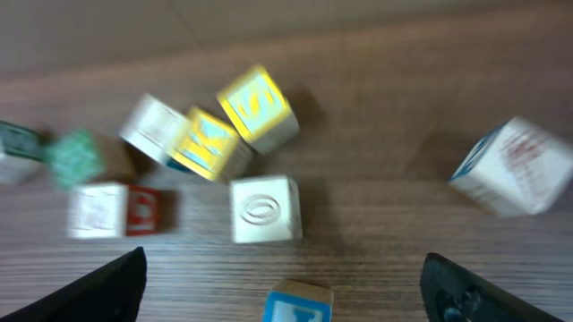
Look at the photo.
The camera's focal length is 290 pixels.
How much space is there between your fingertips and the pale numbered cube seen at (x=265, y=206) (mm)? Answer: ~54 mm
